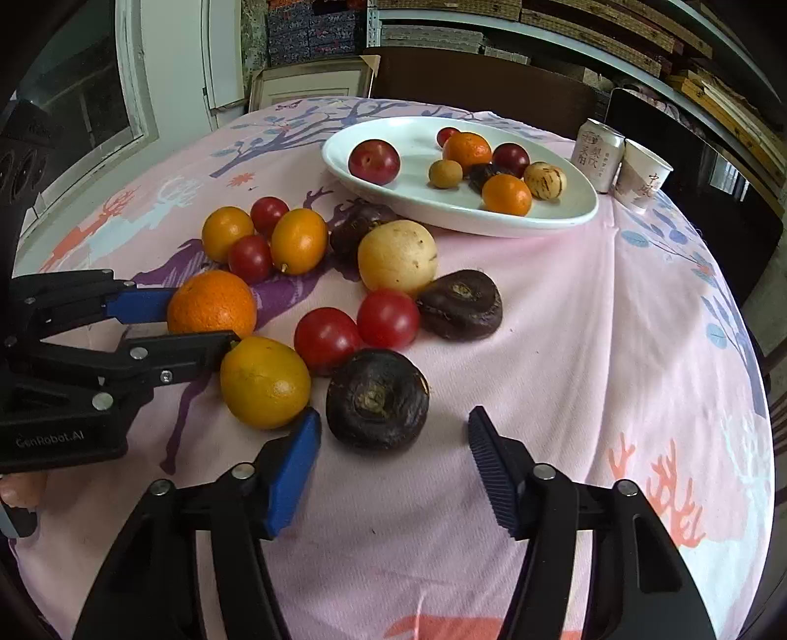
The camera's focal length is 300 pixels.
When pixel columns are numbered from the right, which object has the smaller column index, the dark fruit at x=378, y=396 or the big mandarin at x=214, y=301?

the dark fruit

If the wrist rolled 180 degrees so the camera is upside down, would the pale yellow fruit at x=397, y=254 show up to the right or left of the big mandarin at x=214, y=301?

left

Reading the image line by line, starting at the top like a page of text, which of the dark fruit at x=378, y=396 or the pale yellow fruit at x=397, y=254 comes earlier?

the pale yellow fruit

